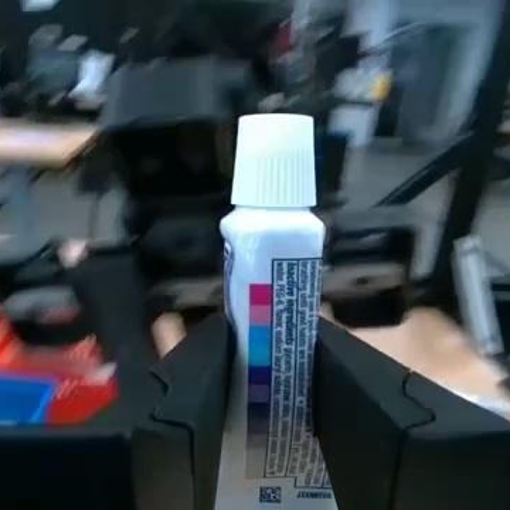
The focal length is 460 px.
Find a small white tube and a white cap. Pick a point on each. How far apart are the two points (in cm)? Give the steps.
Small white tube: at (272, 476), depth ≈ 9.6 cm
White cap: at (275, 135), depth ≈ 8.6 cm
Difference across the image ≈ 6.9 cm
Depth difference = 9.6 - 8.6 = 1.0 cm
Straight-line distance = √(difference across the image² + depth difference²) = √(6.9² + 1.0²) = 7.0 cm
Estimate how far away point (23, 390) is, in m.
0.347
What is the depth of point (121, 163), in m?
0.175
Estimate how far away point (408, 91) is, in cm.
345.9
